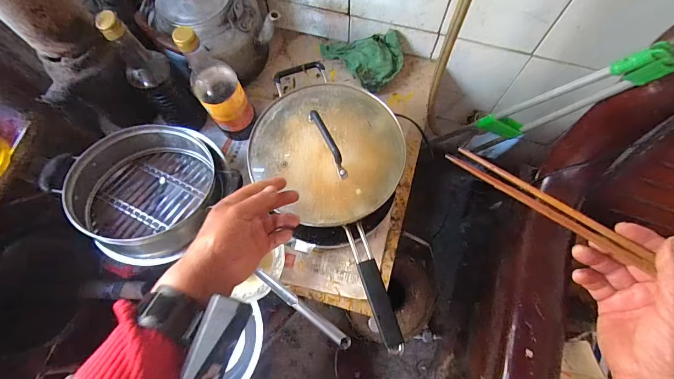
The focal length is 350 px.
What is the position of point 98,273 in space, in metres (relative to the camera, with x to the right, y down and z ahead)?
(-0.672, 0.237, 0.976)

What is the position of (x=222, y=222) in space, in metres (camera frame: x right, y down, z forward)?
(-0.112, 0.033, 0.342)

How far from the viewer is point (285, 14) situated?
0.845 metres

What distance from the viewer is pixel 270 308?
89.3 cm

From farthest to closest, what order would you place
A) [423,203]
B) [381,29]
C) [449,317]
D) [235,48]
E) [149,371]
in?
1. [423,203]
2. [449,317]
3. [381,29]
4. [235,48]
5. [149,371]

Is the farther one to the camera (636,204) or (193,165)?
(636,204)

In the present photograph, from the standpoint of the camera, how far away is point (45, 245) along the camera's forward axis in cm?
90.3

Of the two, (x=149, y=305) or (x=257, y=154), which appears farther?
(x=257, y=154)

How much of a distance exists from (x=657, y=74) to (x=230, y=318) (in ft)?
2.132

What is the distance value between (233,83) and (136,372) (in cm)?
51.3

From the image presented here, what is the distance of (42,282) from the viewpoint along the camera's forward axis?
898 mm

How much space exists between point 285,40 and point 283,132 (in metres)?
0.419

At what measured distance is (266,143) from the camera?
590 millimetres

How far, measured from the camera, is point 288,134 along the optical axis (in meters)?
0.589

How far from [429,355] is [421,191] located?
0.556 meters

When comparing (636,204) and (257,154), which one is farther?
(636,204)

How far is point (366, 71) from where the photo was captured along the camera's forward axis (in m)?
0.809

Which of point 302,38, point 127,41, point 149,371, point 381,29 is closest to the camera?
point 149,371

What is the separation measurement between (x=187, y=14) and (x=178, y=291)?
1.913ft

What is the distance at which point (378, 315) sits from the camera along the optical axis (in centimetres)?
49.3

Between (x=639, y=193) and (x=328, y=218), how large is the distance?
0.816 meters

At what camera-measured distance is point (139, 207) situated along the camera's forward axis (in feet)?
2.154

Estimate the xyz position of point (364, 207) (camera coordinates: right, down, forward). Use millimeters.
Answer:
(43, 29, 555)
